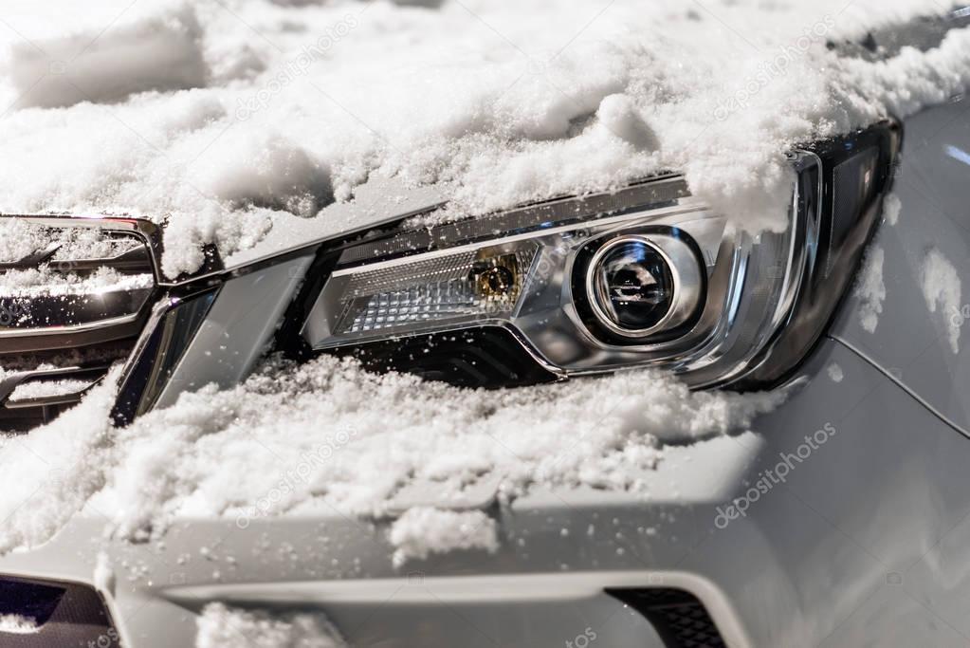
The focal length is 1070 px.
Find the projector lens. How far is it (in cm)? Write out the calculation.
Location: (631, 286)
Opposite edges: (623, 236), (639, 336)
Apparent span = sqrt((639 - 623)**2 + (336 - 236)**2) = 101 px
Real span ~ 7.5 cm
Distance = focal length * real span / apparent span = 1070 * 7.5 / 101 = 79.5 cm
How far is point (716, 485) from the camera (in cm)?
74.1
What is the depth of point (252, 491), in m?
0.79
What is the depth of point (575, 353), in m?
0.81
